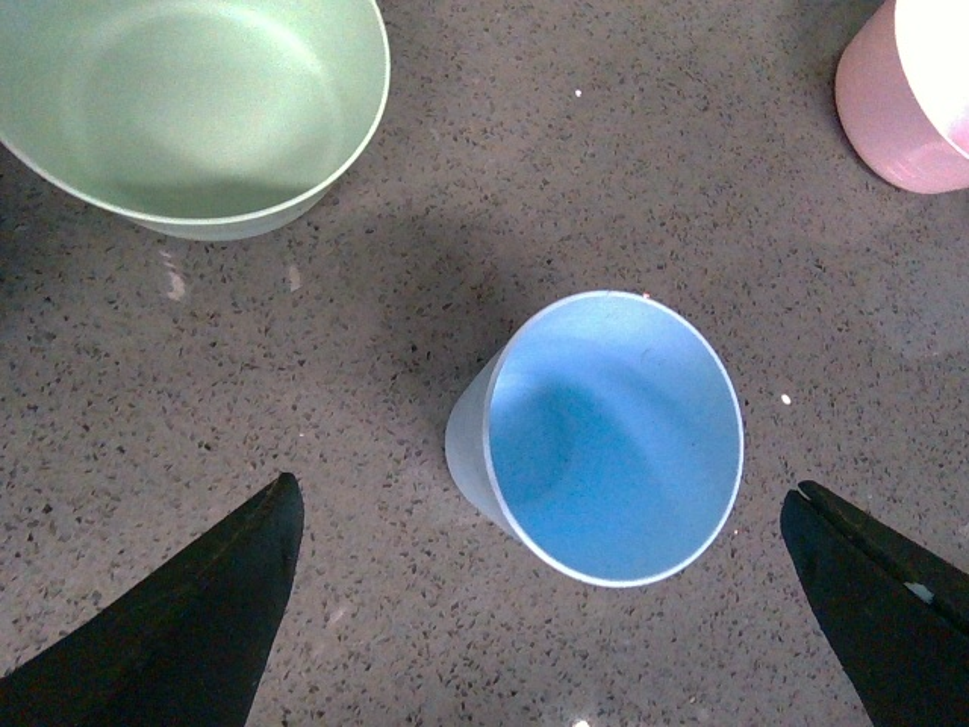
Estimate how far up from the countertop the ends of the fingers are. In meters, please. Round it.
0.12m
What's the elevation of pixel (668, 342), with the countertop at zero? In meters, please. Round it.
0.07m
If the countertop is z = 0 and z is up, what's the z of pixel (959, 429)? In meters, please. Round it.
0.00m
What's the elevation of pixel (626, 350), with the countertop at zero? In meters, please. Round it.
0.06m
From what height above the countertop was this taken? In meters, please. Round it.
0.22m
